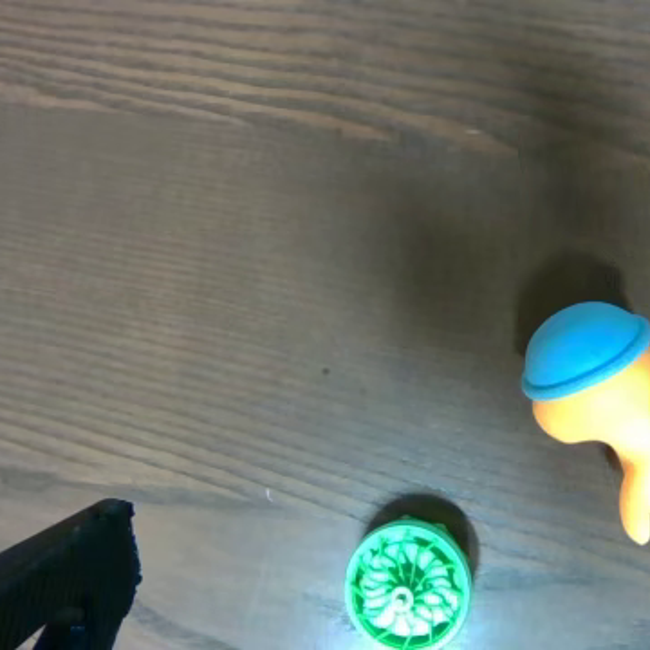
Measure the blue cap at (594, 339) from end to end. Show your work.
True span ≈ 4.9 cm
Edges: (523, 375), (641, 316)
Span in the image = √((641 − 523)² + (375 − 316)²) = 132 px
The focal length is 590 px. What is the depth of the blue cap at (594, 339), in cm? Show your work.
Distance = focal length × true span / span in the image = 590 × 4.9 / 132 = 21.9 cm
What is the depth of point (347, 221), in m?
0.28
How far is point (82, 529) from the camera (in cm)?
8.1
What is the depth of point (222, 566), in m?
0.27
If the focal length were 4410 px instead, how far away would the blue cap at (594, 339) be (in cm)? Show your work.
Distance = focal length × true span / span in the image = 4410 × 4.9 / 132 = 163.7 cm
